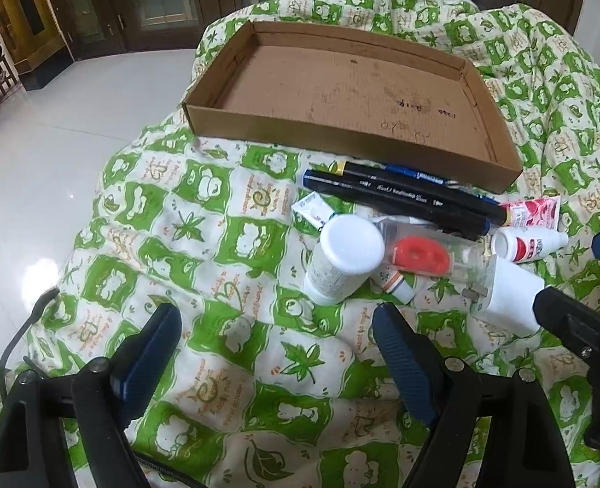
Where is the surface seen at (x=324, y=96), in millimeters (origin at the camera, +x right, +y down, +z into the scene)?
(27, -145, 253)

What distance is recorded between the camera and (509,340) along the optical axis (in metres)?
0.15

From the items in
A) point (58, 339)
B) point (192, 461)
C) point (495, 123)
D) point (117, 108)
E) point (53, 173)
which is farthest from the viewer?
point (117, 108)

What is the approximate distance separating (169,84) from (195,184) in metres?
1.24

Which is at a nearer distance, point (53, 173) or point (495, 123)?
point (495, 123)

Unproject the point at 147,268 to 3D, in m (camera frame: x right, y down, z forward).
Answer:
(-0.097, 0.017, 0.163)

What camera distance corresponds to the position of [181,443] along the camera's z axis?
9.8 cm

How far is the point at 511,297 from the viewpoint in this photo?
15.4 cm

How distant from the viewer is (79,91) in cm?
114.0

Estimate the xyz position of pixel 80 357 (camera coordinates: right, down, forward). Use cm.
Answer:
(-12.8, 7.1, 12.1)

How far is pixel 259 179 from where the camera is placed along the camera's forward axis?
0.20m

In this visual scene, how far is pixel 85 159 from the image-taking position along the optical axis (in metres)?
0.85

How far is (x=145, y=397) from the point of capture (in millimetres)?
68

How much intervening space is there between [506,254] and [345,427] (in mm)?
165

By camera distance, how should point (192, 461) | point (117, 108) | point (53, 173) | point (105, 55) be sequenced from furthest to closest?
point (105, 55) > point (117, 108) > point (53, 173) > point (192, 461)

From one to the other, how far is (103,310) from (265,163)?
156mm

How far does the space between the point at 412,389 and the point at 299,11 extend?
0.45m

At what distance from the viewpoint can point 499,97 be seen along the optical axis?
0.879ft

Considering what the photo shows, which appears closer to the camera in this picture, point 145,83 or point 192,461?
point 192,461

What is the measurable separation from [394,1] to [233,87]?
288 millimetres

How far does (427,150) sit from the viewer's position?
19.1 cm

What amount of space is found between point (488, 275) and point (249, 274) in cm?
16.6

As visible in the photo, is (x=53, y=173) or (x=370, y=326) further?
(x=53, y=173)
